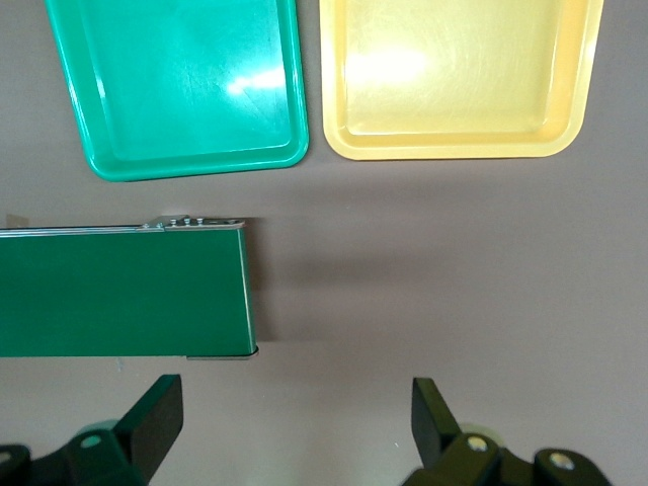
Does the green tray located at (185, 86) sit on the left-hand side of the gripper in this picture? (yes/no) yes
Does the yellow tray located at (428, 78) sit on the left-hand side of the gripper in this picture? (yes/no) no
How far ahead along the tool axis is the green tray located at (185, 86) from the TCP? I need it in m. About 0.29 m, forward only.
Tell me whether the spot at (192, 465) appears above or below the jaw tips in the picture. The spot at (192, 465) appears below the jaw tips in the picture.
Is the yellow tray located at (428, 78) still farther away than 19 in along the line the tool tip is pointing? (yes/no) no
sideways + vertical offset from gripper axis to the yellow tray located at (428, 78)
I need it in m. Go 0.12 m to the right and 0.21 m up.
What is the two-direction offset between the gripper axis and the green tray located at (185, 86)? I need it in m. In the gripper's own frame, pointing the fingers straight at the green tray located at (185, 86) calls for a shift of 0.14 m to the left and 0.20 m up.
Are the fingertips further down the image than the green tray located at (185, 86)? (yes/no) Yes.
